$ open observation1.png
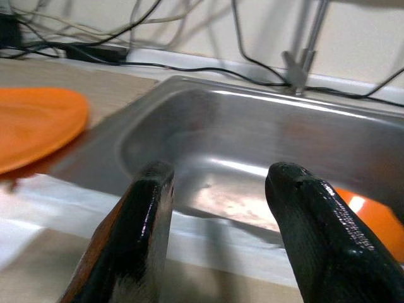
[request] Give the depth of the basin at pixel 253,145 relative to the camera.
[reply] 55.7cm
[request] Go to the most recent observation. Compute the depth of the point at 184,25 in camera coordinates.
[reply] 57.9cm
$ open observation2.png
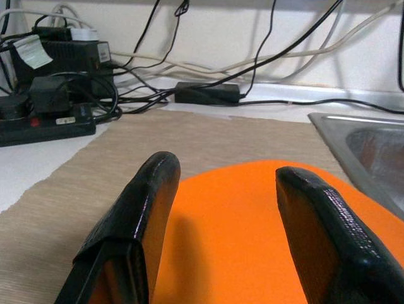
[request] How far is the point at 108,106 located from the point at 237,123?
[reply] 24.1cm
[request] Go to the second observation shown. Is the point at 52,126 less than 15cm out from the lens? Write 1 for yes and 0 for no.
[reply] 0
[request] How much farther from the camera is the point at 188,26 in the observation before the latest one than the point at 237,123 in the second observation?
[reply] 12.8cm
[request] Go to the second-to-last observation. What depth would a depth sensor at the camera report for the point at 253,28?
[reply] 55.7cm
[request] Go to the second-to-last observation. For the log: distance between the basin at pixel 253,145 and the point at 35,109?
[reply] 40.8cm
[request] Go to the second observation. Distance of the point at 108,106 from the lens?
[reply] 47.4cm
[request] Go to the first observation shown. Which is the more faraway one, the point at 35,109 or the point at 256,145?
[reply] The point at 256,145
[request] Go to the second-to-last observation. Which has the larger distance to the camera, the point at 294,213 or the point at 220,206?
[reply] The point at 220,206
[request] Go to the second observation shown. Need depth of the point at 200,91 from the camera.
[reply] 53.9cm
